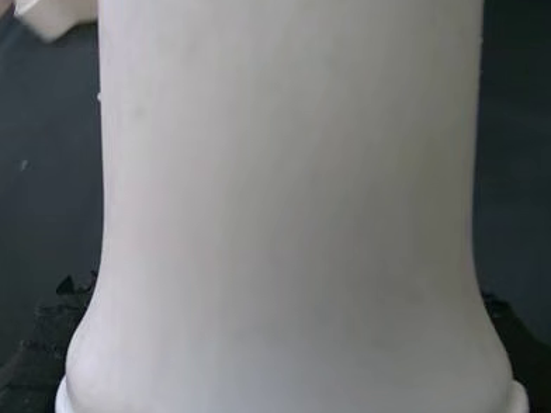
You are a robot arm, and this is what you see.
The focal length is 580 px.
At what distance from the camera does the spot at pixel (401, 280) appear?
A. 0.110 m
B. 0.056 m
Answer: B. 0.056 m
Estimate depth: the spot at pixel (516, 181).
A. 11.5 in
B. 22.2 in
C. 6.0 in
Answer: C. 6.0 in
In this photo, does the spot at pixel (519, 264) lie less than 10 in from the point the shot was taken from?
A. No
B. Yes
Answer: B. Yes
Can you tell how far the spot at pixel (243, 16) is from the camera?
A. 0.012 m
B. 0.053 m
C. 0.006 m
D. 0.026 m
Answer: B. 0.053 m
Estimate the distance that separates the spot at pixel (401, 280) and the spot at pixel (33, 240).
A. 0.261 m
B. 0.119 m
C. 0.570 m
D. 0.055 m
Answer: A. 0.261 m
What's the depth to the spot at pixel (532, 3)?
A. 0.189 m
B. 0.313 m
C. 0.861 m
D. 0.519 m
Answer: A. 0.189 m
